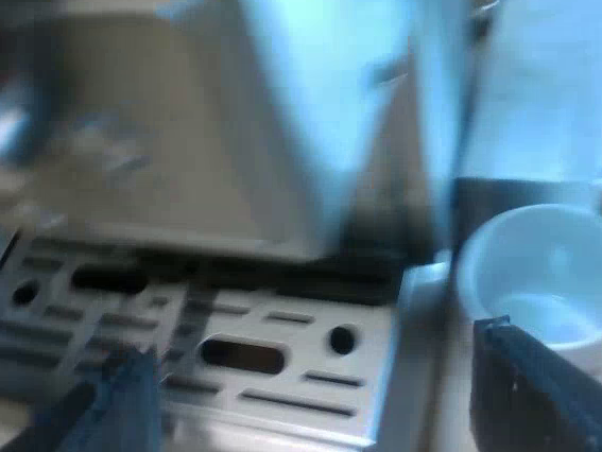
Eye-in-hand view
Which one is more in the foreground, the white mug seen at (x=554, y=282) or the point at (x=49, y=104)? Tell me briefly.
The point at (x=49, y=104) is nearer the lens.
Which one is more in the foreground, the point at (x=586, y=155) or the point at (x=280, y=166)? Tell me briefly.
The point at (x=280, y=166) is nearer the lens.
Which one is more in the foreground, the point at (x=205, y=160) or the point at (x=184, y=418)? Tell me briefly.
The point at (x=205, y=160) is nearer the lens.
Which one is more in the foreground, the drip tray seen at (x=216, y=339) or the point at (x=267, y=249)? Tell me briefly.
The point at (x=267, y=249) is nearer the lens.
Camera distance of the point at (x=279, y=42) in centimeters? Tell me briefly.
Estimated at 14.0 centimeters.
